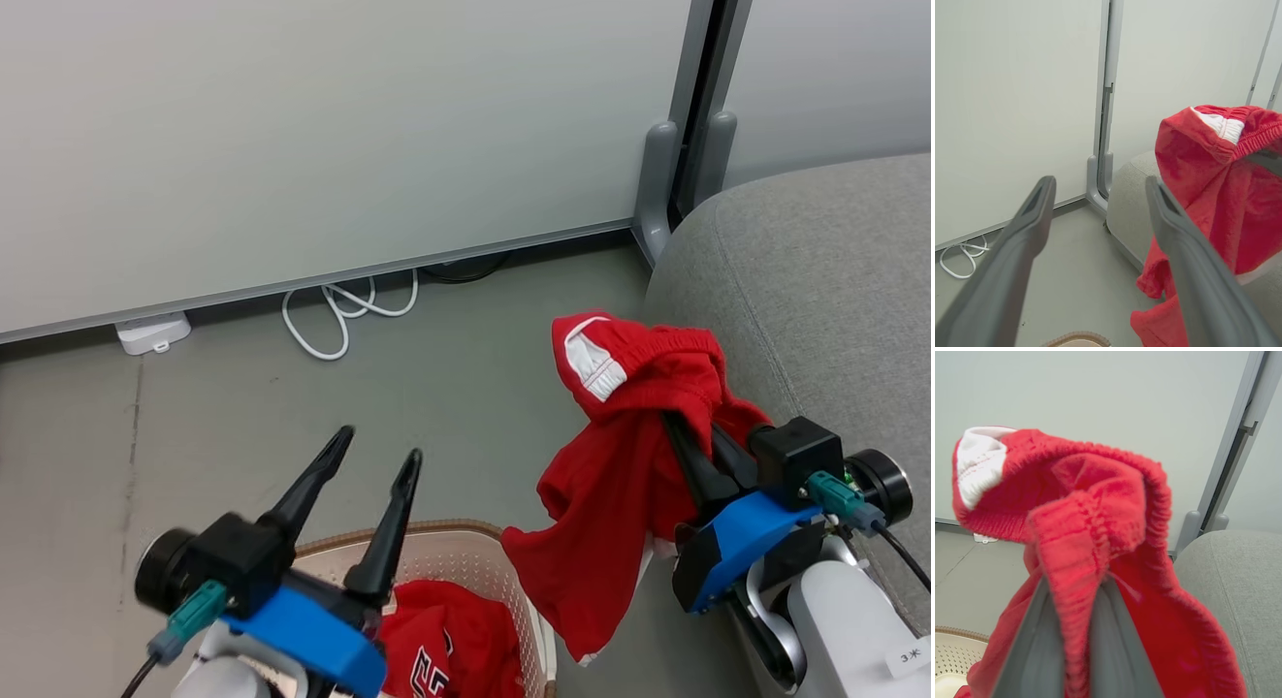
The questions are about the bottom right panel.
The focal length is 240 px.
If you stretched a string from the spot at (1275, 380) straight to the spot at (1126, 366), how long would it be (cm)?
Looks like 32.8 centimetres.

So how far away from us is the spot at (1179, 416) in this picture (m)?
It's 0.594 metres away.

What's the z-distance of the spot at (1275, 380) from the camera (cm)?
The spot at (1275, 380) sits about 53.8 centimetres away.

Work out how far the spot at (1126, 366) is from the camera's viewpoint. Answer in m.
Roughly 0.541 metres.

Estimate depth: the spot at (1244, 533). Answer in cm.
The spot at (1244, 533) sits about 46.2 centimetres away.

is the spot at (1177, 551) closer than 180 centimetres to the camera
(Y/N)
Y

